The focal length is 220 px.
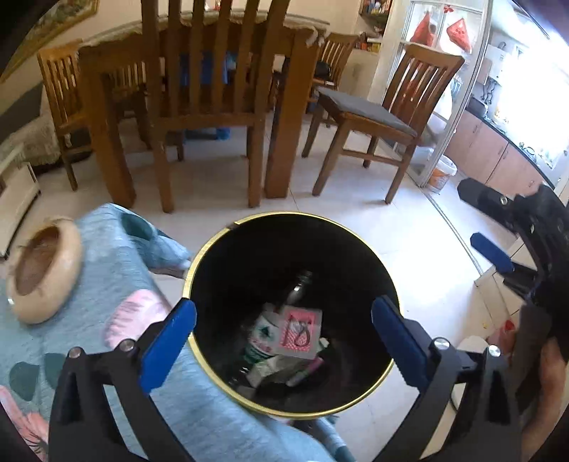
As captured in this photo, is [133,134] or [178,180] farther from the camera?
[133,134]

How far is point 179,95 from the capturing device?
1.664 feet

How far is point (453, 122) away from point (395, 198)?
26.92 inches

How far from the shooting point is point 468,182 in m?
0.105

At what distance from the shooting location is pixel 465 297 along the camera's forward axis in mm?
781

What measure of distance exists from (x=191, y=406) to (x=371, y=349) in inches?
8.37

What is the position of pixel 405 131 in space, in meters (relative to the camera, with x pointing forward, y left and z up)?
(0.763, -0.521, 0.453)

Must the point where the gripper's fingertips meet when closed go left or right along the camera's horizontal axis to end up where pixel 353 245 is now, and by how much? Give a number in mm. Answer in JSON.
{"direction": "right", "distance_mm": 93}

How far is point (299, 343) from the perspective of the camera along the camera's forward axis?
1.054 feet

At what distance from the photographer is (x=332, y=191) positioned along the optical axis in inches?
42.51

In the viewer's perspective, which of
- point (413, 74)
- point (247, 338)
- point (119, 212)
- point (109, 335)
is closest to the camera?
point (109, 335)

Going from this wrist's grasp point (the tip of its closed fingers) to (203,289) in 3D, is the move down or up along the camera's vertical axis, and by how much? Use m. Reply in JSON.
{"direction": "down", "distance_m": 0.025}

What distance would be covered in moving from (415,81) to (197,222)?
131.6 cm

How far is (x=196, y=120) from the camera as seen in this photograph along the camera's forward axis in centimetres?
56.6

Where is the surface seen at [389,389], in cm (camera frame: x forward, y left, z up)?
(51.3, -33.3, -49.1)

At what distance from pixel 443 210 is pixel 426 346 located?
1568 millimetres

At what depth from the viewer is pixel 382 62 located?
4.077 ft

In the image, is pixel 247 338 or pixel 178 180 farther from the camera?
pixel 178 180

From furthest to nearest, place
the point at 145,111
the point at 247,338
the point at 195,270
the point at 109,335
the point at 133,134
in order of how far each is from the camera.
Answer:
the point at 133,134 > the point at 145,111 > the point at 247,338 > the point at 195,270 > the point at 109,335

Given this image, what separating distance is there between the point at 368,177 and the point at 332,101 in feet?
2.044

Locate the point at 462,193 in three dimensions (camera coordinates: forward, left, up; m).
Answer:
(0.109, -0.119, 0.029)

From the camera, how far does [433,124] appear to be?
1.124m

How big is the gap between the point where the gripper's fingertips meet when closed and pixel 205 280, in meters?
0.135

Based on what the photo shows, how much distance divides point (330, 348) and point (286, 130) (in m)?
0.697

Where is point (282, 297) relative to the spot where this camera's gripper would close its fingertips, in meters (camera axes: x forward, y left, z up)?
(0.221, 0.004, -0.067)

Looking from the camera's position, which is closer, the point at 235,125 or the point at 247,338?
the point at 247,338

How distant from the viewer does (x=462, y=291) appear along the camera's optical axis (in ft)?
2.632
